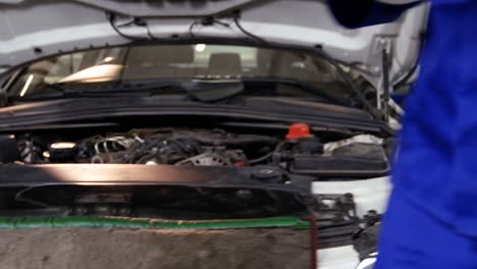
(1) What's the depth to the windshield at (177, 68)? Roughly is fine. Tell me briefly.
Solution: The distance between the lens and the windshield at (177, 68) is 373 cm.
